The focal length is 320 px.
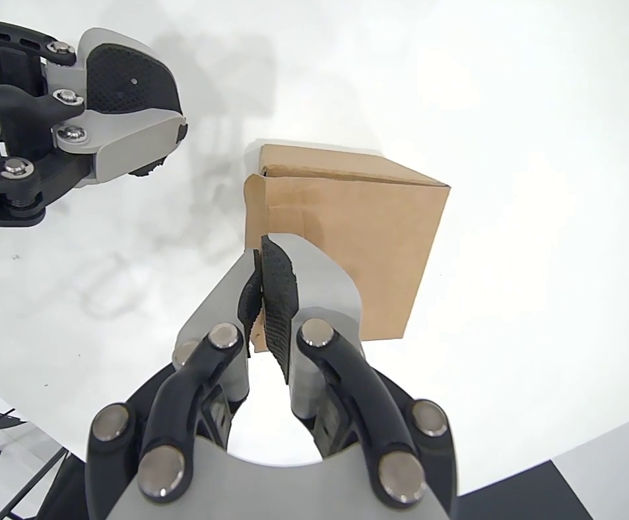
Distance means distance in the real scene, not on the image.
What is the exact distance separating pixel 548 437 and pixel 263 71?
47.6cm

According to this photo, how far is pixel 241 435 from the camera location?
310mm

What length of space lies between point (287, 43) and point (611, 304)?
34.8cm

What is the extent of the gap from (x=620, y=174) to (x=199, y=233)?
31.1 centimetres

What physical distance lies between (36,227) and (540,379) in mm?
455

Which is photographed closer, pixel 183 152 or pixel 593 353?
pixel 183 152

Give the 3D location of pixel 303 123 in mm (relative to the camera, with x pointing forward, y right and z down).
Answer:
(190, -8, -84)

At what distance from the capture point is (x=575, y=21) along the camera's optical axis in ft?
0.600

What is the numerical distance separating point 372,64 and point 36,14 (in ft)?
0.613

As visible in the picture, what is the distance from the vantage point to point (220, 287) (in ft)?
0.343

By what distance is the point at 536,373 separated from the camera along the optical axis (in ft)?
1.034

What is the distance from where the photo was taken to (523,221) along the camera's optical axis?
9.41 inches

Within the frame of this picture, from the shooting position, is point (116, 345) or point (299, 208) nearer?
point (299, 208)

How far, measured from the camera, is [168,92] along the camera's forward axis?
122mm

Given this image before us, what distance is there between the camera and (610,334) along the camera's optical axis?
0.304 metres

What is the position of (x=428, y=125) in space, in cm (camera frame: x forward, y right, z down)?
(20.1, 7.1, -8.5)

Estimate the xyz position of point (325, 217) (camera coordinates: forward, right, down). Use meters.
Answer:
(0.122, 0.003, -0.017)

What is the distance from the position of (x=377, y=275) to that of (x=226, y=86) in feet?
0.450

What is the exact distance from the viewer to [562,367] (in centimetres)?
31.6

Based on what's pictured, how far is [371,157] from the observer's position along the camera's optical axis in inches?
7.11

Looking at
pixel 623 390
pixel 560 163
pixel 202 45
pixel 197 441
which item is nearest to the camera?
pixel 197 441

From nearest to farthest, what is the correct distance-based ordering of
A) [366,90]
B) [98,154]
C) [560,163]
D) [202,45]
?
[98,154], [202,45], [366,90], [560,163]

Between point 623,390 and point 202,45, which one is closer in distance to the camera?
point 202,45
